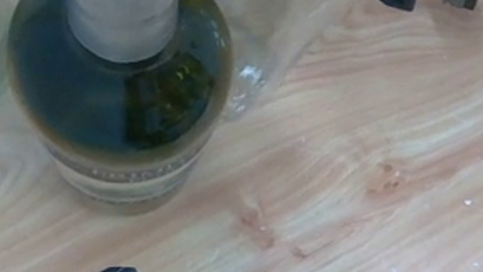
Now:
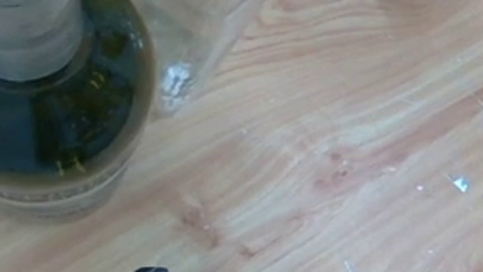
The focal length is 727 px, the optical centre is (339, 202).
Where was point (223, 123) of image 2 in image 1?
[284, 131]
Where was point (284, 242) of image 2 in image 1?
[335, 246]
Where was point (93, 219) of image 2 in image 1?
[158, 214]
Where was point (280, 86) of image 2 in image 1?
[339, 99]
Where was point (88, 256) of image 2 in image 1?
[152, 248]
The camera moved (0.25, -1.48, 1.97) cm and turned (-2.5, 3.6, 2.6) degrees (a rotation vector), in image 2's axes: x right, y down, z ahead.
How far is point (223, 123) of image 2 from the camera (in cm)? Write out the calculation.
Same point in image 1: (284, 131)
Lens distortion: small
Corrected for the turn = (284, 131) rotated by (2.5, -3.6, -2.6) degrees = (233, 102)
Shift in y = 102 − 123 = -21 px
Pixels from centre = 102 − 202 = -100 px
Depth = (focal length × move down − pixels from centre × move ahead) / shift = (727 × (-1.48) − (-100) × 1.97) / (-21) = (-1075.96 − (-197)) / (-21) = -878.96 / (-21) = 41.9 cm
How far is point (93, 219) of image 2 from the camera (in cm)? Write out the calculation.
Same point in image 1: (158, 214)
Lens distortion: small
Corrected for the turn = (158, 214) rotated by (2.5, -3.6, -2.6) degrees = (109, 192)
Shift in y = 192 − 219 = -27 px
Pixels from centre = 192 − 202 = -10 px
Depth = (focal length × move down − pixels from centre × move ahead) / shift = (727 × (-1.48) − (-10) × 1.97) / (-27) = (-1075.96 − (-19.7)) / (-27) = -1056.26 / (-27) = 39.1 cm
